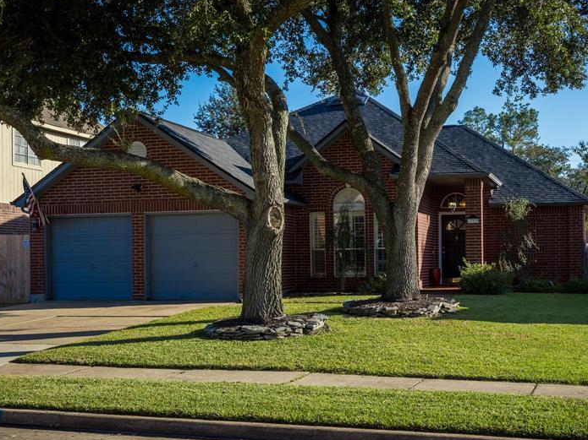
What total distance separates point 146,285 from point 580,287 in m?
12.1

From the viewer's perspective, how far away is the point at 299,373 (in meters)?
9.74

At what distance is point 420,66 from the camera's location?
1868 centimetres

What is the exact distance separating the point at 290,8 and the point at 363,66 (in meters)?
7.08

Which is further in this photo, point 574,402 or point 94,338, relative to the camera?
point 94,338

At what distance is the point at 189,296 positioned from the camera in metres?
20.9

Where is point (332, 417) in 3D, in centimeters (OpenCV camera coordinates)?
(36, 183, 717)

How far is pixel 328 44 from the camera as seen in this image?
54.0 feet

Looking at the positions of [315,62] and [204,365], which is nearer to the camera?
[204,365]

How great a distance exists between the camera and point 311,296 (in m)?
20.5

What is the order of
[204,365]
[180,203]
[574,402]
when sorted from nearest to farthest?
1. [574,402]
2. [204,365]
3. [180,203]

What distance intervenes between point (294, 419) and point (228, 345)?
476cm

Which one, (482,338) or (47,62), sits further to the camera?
(47,62)

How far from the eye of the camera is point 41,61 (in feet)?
47.9

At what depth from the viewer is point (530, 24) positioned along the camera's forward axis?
681 inches

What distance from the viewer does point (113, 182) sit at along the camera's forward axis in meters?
21.4

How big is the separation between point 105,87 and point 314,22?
4.54 meters

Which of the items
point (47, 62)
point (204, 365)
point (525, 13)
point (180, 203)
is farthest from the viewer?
point (180, 203)

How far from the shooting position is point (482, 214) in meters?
22.8

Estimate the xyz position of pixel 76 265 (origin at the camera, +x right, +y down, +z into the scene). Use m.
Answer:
(-6.15, 1.29, 21.95)

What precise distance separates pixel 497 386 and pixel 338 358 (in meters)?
2.51

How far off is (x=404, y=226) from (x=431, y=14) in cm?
507

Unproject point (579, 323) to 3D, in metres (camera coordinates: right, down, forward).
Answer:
(5.04, 1.82, 13.70)
